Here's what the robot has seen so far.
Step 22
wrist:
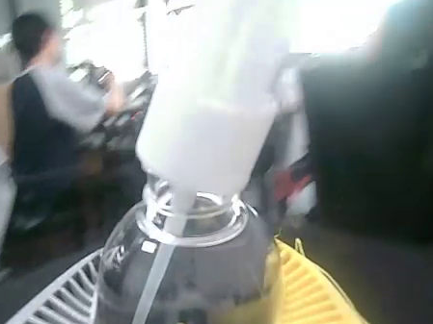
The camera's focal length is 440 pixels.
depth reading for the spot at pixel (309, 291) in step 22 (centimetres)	10.2
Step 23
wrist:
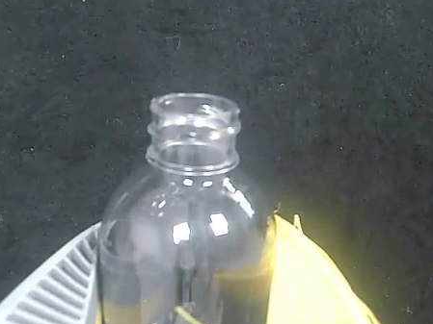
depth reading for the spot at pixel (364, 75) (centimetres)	24.0
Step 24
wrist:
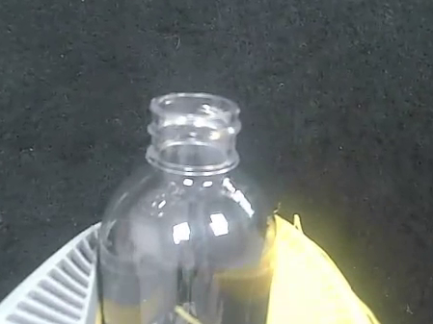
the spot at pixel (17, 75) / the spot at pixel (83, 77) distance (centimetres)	2.8
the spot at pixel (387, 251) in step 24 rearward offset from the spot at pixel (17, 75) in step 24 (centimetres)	4.7
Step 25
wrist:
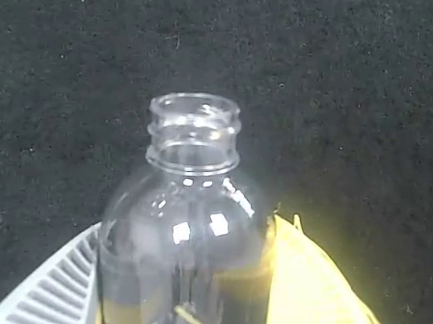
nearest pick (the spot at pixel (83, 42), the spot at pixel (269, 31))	spot at pixel (83, 42)
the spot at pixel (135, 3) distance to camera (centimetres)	20.9
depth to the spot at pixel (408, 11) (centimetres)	25.7
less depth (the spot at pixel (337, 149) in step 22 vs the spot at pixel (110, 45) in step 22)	spot at pixel (337, 149) in step 22
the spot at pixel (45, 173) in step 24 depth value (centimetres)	18.1
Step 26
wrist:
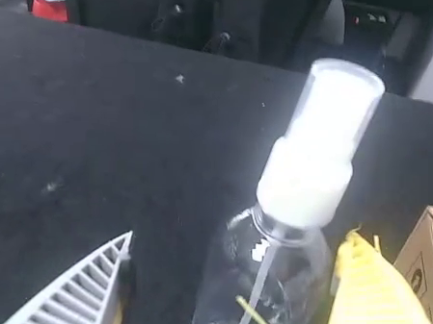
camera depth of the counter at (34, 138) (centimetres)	31.3
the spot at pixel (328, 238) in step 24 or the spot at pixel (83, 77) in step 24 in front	spot at pixel (83, 77) in step 24
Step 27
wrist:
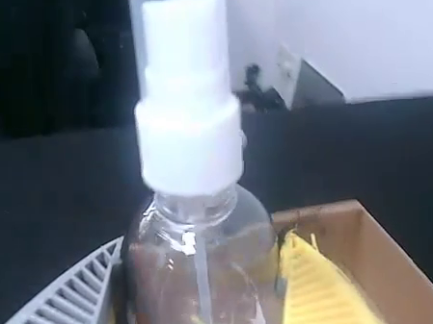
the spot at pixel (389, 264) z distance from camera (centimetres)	26.1
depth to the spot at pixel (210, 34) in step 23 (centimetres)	21.7
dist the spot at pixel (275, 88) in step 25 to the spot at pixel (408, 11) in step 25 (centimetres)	9.8
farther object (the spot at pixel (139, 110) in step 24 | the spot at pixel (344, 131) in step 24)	spot at pixel (344, 131) in step 24
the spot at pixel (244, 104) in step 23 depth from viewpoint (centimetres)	21.9
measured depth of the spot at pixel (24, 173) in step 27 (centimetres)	39.2
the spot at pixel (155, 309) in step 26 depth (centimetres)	22.2
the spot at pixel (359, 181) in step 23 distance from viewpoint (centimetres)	23.2
